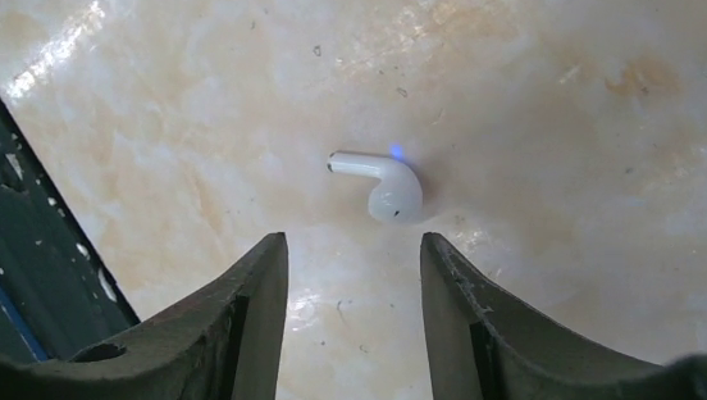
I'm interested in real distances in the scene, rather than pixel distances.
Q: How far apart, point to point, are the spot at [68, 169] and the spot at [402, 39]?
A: The Euclidean distance from the spot at [68, 169] to the spot at [402, 39] measures 149 mm.
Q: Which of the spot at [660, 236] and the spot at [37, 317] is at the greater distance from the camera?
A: Between the spot at [660, 236] and the spot at [37, 317], the greater distance from the camera belongs to the spot at [37, 317].
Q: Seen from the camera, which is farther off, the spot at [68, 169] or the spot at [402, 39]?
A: Of the spot at [68, 169] and the spot at [402, 39], the one farther from the camera is the spot at [68, 169].
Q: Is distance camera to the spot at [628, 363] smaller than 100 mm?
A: yes
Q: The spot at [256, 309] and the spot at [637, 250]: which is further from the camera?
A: Between the spot at [256, 309] and the spot at [637, 250], the object deeper in the scene is the spot at [637, 250].
